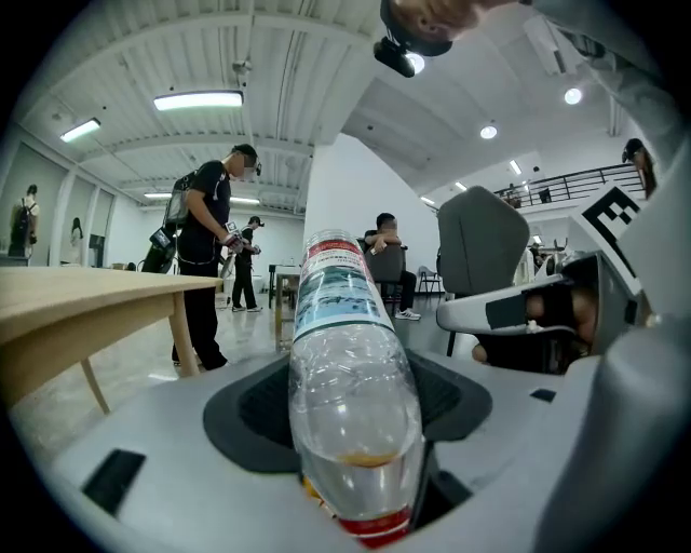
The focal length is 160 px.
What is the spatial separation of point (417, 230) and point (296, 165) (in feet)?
10.334

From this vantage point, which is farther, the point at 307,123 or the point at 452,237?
the point at 307,123

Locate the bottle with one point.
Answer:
(349,367)

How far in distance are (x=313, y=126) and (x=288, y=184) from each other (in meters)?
1.996

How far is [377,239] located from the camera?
1.630m

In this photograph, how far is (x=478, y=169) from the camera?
4873 millimetres

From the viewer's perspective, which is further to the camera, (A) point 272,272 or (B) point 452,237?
(A) point 272,272

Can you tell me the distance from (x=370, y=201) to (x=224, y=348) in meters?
3.275

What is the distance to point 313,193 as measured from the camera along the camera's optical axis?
81.01 inches

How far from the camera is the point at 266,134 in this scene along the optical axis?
196.7 cm

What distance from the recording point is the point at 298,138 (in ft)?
7.045

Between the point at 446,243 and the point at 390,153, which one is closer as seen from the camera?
the point at 446,243

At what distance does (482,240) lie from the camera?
49.0cm

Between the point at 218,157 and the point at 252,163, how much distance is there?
2705 millimetres

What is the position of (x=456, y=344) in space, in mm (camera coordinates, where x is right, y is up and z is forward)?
(791, -529, 1029)

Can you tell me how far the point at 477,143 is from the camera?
403.7cm

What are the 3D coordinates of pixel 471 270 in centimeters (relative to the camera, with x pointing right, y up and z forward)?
(48.4, 0.9, 56.2)

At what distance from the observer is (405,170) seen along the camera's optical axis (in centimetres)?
653.2
